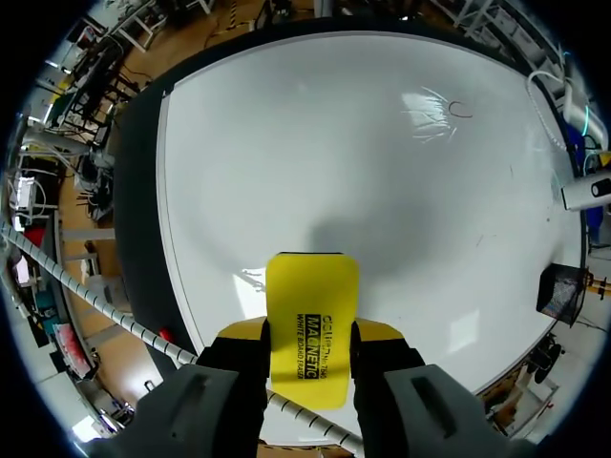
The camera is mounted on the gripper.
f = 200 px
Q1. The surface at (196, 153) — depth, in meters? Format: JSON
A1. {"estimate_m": 0.185}

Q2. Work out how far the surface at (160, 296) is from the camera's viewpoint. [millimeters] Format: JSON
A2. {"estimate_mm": 193}

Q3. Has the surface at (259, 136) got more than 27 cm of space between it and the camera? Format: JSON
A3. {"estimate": false}

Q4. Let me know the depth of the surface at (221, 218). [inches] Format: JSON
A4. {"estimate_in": 7.2}

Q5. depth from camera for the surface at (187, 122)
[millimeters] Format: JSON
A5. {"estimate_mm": 186}

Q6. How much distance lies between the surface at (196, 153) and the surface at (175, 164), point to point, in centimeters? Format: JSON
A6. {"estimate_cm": 3.3}

